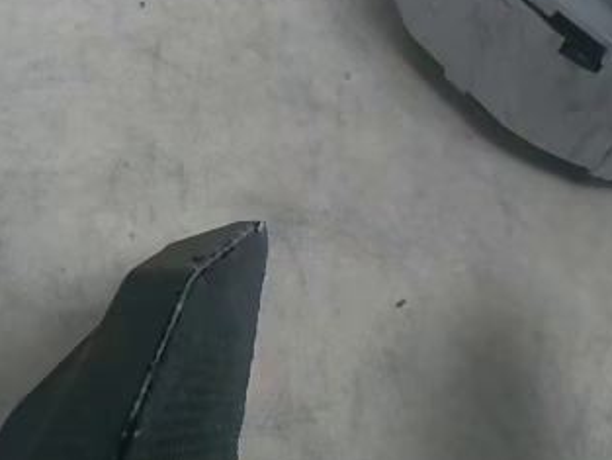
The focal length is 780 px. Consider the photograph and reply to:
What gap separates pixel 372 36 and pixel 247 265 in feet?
0.176

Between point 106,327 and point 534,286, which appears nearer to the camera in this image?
point 106,327

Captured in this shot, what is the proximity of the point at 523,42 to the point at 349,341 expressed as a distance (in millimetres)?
49

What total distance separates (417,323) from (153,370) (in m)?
0.044

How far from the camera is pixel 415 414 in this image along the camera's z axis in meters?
0.093

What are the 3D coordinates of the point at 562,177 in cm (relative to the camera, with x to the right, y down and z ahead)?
(4.1, -0.8, 12.1)

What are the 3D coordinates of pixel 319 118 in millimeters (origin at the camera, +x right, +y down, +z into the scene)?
(2, -17, 118)

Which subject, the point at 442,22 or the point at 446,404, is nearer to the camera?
the point at 446,404

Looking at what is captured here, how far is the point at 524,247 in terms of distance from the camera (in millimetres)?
112

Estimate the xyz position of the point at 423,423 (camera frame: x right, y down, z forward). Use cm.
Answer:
(1.4, 2.3, 9.3)

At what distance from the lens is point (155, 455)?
2.59 inches

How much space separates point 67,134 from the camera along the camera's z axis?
0.347ft

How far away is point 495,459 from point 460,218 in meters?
0.036

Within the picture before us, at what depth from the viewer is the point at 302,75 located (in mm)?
122

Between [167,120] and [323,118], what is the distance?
0.023 meters

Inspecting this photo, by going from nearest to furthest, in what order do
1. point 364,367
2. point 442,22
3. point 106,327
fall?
point 106,327
point 364,367
point 442,22

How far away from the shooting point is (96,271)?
90 millimetres

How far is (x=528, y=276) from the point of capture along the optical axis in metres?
0.110

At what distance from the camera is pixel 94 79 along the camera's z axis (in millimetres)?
113

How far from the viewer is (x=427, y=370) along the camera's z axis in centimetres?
9.8

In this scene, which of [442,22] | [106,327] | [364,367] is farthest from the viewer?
[442,22]

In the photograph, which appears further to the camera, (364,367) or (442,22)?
(442,22)
